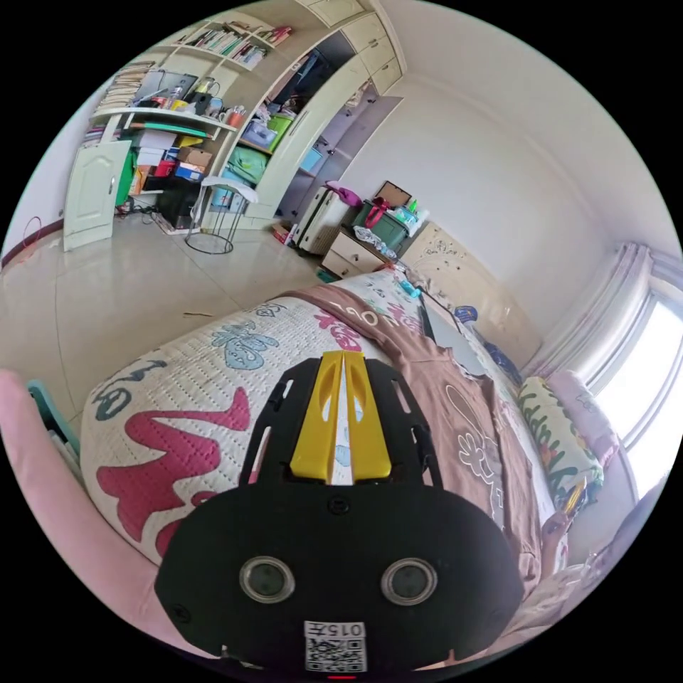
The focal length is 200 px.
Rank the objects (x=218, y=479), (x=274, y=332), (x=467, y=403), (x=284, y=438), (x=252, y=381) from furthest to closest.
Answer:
(x=467, y=403) > (x=274, y=332) > (x=252, y=381) > (x=218, y=479) > (x=284, y=438)

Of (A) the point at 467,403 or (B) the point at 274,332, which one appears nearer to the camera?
(B) the point at 274,332

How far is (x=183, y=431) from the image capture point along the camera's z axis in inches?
5.42

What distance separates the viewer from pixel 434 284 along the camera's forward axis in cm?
197.2

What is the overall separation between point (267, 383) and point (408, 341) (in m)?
0.455

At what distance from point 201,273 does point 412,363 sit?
1.330 meters

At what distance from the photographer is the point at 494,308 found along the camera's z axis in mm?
2043

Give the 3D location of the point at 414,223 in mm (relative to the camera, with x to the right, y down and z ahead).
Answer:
(774, -1361, 1857)

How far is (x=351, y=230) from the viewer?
179.0 cm

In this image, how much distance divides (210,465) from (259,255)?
6.210ft

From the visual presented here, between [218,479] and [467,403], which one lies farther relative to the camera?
[467,403]

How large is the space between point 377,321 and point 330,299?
14.6 cm

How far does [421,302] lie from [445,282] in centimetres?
106.8

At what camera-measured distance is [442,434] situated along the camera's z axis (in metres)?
0.346

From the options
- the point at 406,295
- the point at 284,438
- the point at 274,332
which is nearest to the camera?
the point at 284,438

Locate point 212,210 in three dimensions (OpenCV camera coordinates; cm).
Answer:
(-121.7, -127.8, 134.0)

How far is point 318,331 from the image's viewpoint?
1.216 feet

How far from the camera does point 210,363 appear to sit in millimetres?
203

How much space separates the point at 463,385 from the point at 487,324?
2.131 meters

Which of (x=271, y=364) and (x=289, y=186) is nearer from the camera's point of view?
(x=271, y=364)

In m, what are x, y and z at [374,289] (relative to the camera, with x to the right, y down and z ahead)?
(0.137, -0.258, 0.855)

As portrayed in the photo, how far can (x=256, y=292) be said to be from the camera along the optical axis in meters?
1.229

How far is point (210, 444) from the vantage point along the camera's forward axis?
0.477 ft
